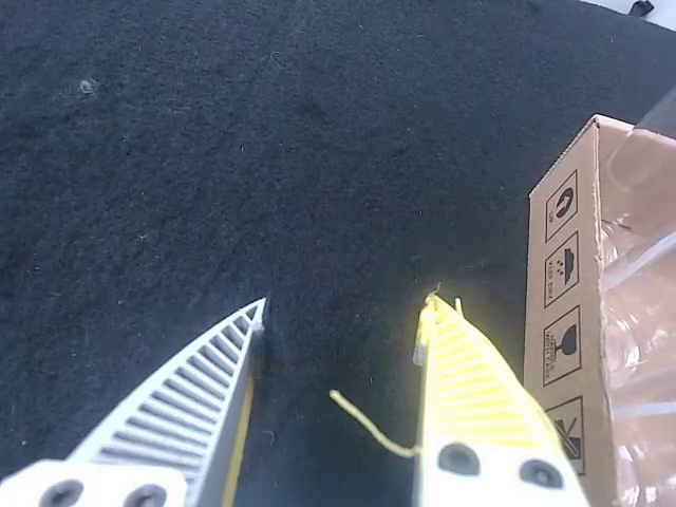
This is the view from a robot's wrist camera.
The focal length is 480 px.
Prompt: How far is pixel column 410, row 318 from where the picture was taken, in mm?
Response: Approx. 169 mm

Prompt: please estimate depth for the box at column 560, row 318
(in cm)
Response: Approx. 15.1 cm

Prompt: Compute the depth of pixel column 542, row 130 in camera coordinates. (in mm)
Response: Approx. 234 mm

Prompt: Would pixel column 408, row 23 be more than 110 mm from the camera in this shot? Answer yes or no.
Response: Yes

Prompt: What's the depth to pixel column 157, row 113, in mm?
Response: Approx. 217 mm

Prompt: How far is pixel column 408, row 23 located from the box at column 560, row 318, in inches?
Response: Approx. 8.0 in

